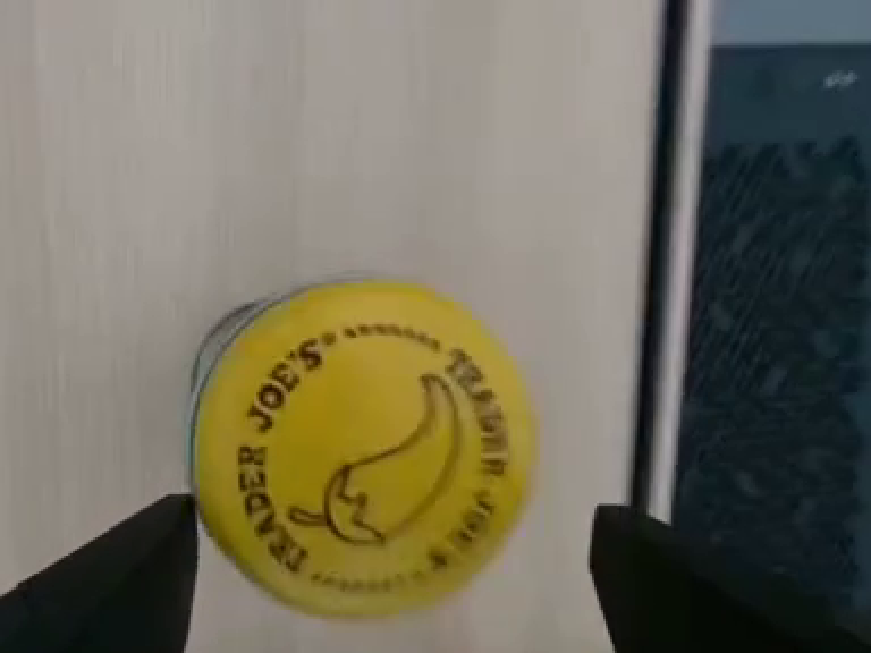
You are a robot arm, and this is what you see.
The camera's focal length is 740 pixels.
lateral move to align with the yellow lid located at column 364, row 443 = Left by 0.6 cm.
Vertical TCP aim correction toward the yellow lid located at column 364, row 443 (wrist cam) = Up.
